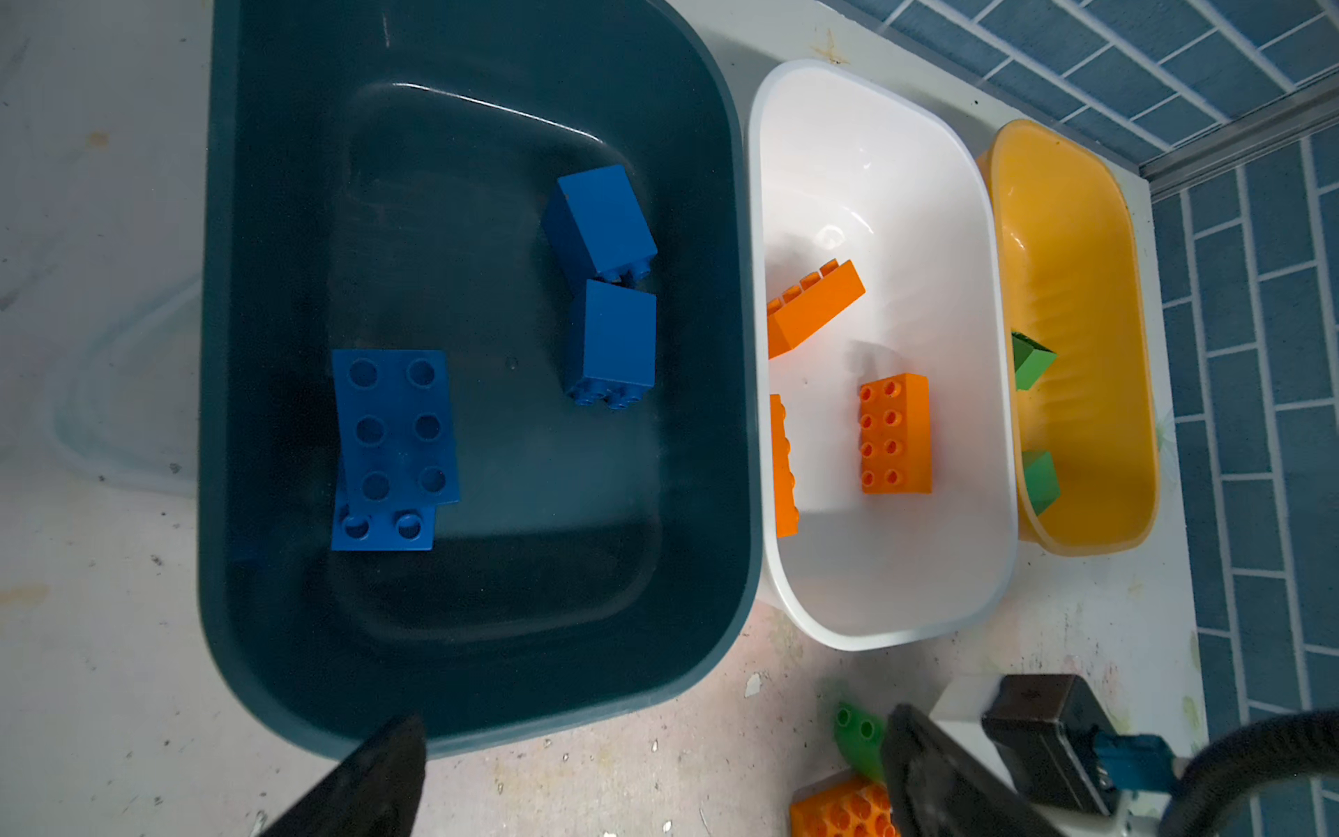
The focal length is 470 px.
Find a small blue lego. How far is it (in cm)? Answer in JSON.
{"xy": [597, 231], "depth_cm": 19.6}
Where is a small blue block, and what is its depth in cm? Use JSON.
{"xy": [392, 388], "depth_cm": 15.0}
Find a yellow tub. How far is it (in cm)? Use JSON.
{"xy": [1062, 216], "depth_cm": 33.5}
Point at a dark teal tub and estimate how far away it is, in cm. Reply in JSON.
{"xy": [402, 120], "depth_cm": 19.5}
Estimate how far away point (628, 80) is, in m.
0.202
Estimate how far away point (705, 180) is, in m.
0.202
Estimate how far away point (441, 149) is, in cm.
20.1
